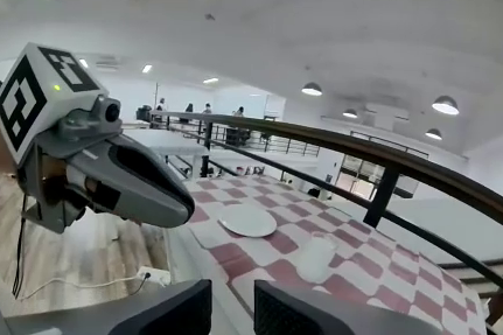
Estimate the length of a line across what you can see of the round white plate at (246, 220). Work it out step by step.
Real size ≈ 14.9 cm
Edges: (219, 220), (276, 220)
Size in pixels = 276 - 219 = 57 px
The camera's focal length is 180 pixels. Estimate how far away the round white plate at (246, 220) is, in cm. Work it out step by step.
Distance from the camera = focal length * real size / size in pixels = 180 * 14.9 / 57 = 47.1 cm
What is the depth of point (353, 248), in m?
0.400
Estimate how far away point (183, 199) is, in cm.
15.3
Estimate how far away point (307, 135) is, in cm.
73.8
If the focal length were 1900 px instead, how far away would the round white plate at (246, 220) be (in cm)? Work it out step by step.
Distance from the camera = focal length * real size / size in pixels = 1900 * 14.9 / 57 = 496.7 cm
